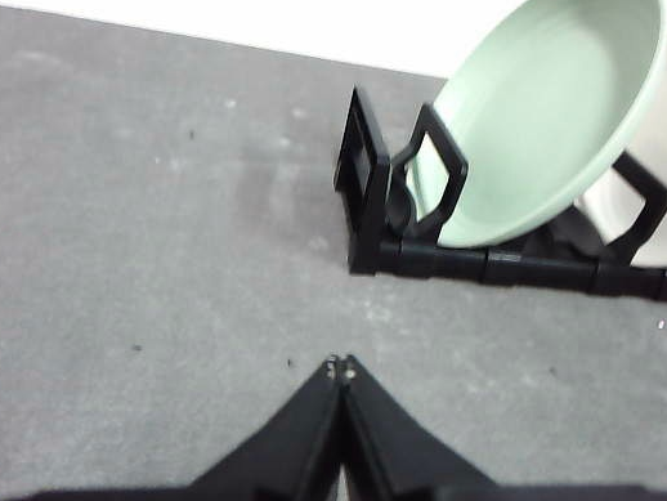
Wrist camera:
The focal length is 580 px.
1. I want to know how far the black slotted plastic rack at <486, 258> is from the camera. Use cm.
37.1 centimetres.
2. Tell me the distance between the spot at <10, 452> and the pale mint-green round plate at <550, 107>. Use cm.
34.4 centimetres.
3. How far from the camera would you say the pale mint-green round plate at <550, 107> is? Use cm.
37.3 centimetres.
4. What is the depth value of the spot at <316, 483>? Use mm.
91 millimetres.
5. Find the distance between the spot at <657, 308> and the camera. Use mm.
387 millimetres.
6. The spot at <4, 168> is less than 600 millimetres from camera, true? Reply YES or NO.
YES.
